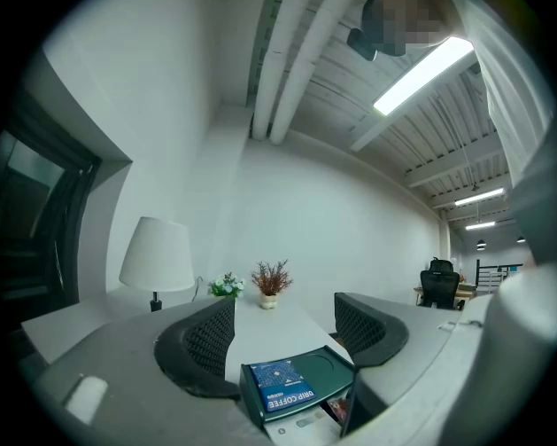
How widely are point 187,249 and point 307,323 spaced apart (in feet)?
2.01

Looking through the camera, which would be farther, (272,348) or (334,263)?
(334,263)

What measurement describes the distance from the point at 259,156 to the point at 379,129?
147.3 centimetres

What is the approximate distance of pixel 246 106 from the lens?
4.054ft

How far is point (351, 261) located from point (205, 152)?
1.99 metres

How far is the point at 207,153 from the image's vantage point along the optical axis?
1.08 m

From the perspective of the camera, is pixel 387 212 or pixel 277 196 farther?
pixel 387 212

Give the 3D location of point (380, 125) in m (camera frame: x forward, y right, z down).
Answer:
(1.117, 1.171, -1.139)

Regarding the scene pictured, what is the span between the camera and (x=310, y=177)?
1517mm

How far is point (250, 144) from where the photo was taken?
1416mm

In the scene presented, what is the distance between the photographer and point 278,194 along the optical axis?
140.1 centimetres

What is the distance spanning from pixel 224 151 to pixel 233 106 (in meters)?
0.64

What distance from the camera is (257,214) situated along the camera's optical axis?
1.32 meters

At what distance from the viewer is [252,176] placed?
1.37 m

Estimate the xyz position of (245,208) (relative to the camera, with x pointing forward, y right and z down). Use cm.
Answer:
(130.7, -32.6, -14.1)

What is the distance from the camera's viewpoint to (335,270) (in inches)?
56.20

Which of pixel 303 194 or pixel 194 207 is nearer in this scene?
pixel 194 207

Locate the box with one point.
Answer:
[326,367]
